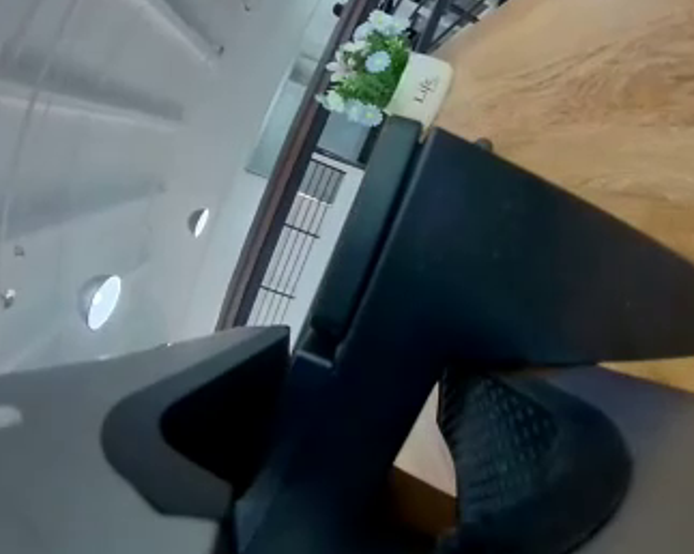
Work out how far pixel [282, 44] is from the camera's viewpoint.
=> 189.5 inches
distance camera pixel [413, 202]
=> 2.8 inches
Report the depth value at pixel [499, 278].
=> 3.0 inches
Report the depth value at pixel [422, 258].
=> 3.0 inches
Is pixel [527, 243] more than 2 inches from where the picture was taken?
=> Yes
